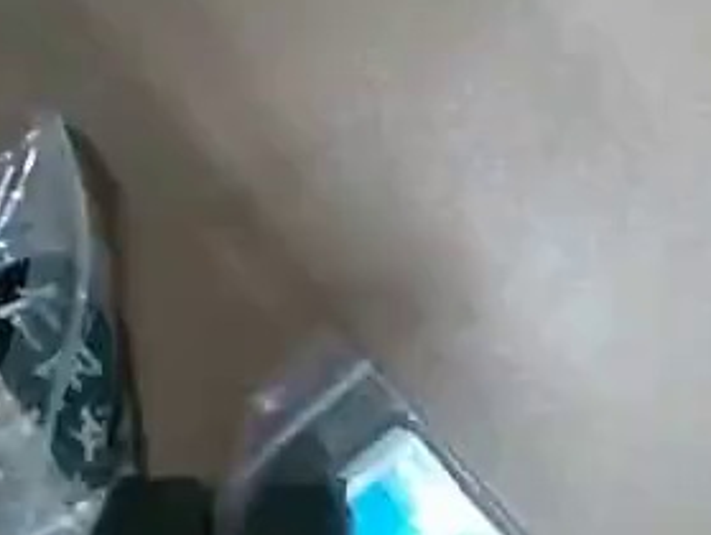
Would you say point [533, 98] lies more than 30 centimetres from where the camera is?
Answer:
No.
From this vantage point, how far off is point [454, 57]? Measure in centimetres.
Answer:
15.7
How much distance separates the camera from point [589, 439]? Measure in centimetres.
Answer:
17.8
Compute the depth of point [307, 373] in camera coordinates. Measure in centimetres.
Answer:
17.1
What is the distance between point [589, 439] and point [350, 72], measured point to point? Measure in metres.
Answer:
0.078
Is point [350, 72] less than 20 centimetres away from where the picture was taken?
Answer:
Yes.
